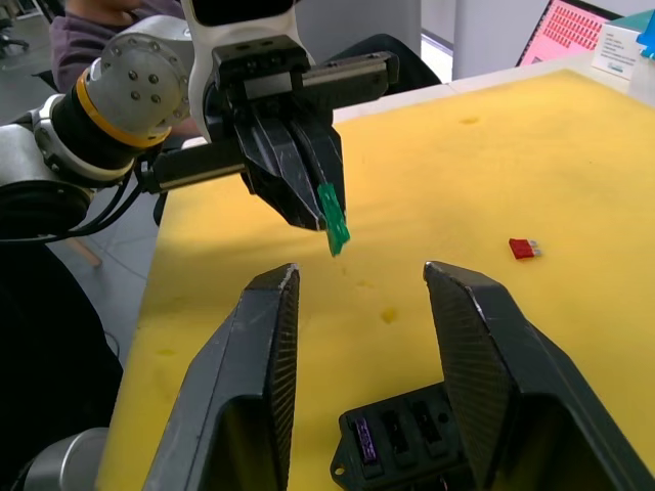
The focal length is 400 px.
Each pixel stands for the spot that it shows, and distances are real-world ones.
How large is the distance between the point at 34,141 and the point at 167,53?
12.0cm

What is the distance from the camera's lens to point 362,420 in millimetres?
187

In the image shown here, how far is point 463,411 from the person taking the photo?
7.8 cm

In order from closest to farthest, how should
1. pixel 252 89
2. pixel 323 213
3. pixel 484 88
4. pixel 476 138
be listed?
pixel 323 213 < pixel 252 89 < pixel 476 138 < pixel 484 88

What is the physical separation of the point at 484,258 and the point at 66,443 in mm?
400

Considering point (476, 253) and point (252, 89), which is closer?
point (252, 89)

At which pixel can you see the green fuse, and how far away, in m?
[335,222], 0.120 m

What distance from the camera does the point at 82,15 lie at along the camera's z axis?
2.755 feet

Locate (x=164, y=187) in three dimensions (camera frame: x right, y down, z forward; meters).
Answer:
(-0.069, -0.024, 0.168)

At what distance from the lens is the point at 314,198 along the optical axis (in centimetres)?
12.7

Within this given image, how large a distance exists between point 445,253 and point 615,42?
432mm

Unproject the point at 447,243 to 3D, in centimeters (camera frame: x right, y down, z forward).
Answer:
(9.3, 0.0, 31.1)

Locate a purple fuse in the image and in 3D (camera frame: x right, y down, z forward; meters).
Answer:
(366,443), at (0.017, 0.090, 0.179)

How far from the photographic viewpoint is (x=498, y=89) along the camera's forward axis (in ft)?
1.686

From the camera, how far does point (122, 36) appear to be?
22.2 centimetres

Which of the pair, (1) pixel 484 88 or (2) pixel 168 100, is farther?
(1) pixel 484 88

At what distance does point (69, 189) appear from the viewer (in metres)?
0.280

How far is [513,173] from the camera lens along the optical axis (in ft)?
1.214

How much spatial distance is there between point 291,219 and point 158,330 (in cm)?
19.9
